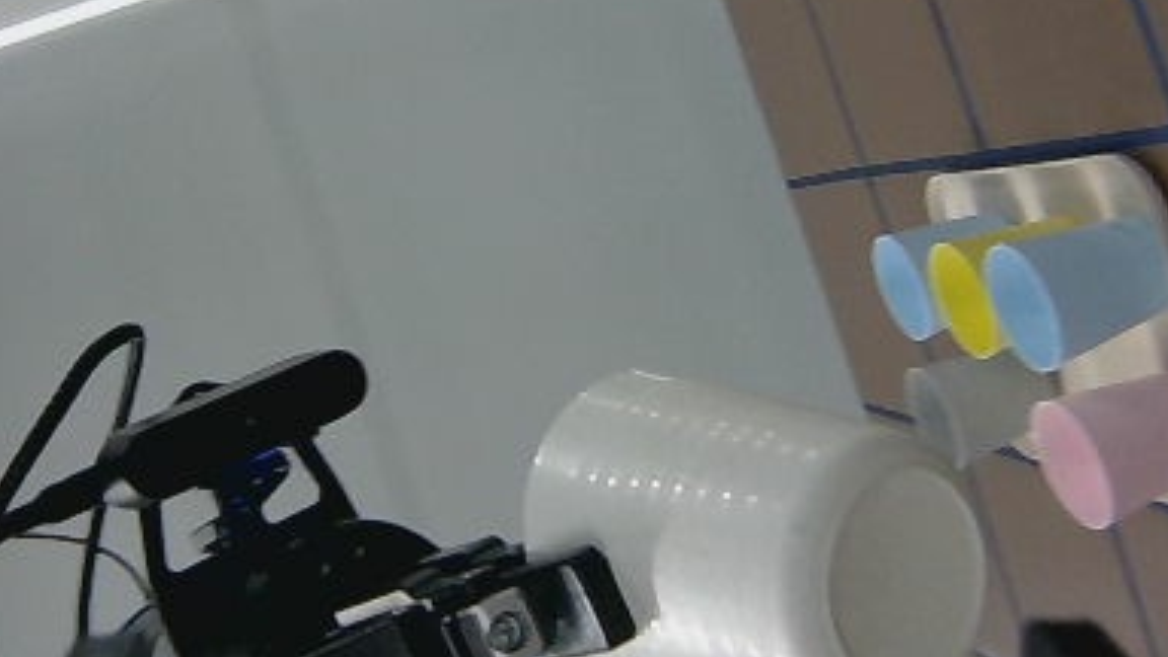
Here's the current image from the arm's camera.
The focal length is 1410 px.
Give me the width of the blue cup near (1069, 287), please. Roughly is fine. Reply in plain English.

About 61 mm across.

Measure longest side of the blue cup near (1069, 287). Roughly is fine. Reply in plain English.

95 mm.

